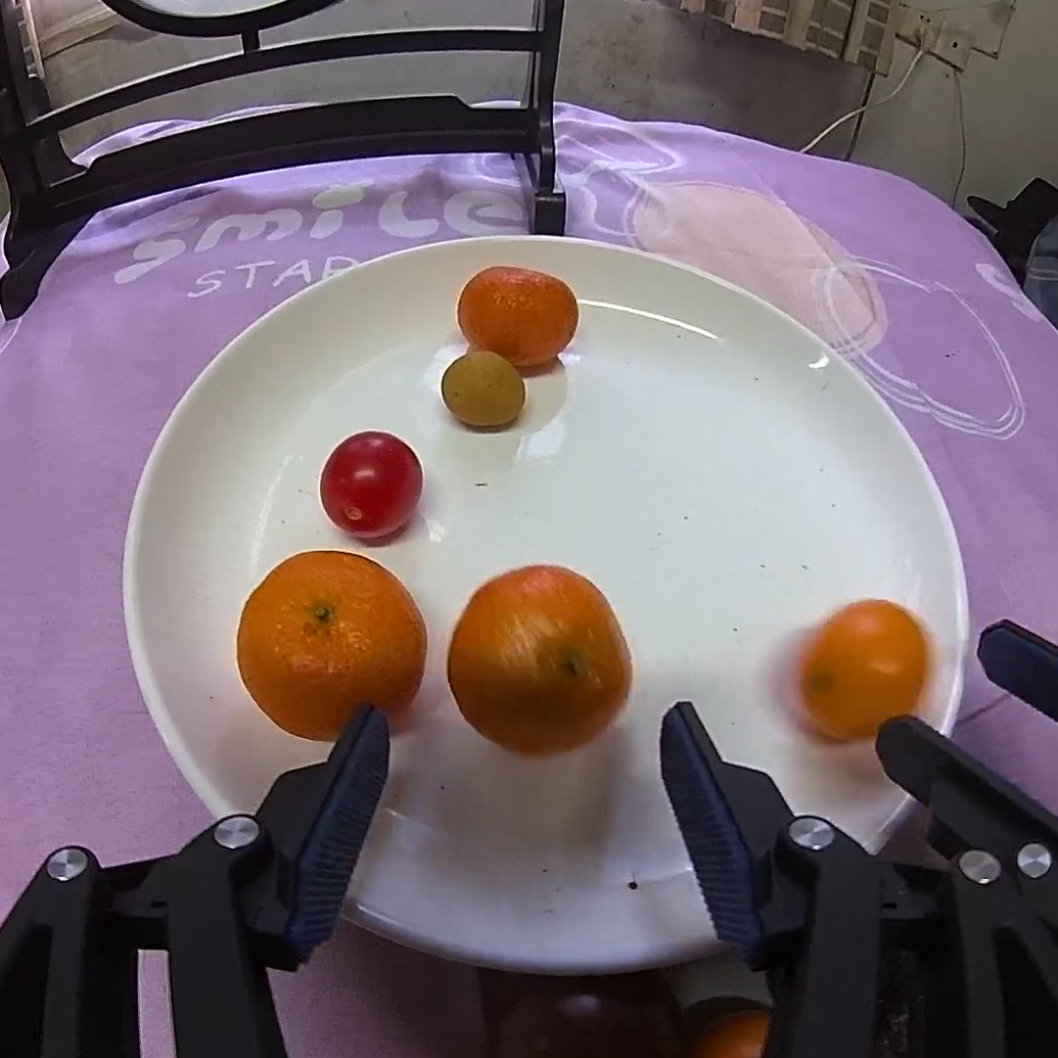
Would choosing the blurred orange at x=539, y=659 be an error if the request was for whichever of the blurred orange at x=539, y=659 and the red cherry tomato at x=371, y=484 is further right in the image? no
If this photo were rotated 180 degrees, which would then sit nearer the top edge, the small green fruit at x=483, y=390 or the blurred orange at x=539, y=659? the blurred orange
Suppose a bug flipped the camera feed horizontally. Would the red cherry tomato at x=371, y=484 then show up to the left or right of the blurred orange at x=539, y=659? right
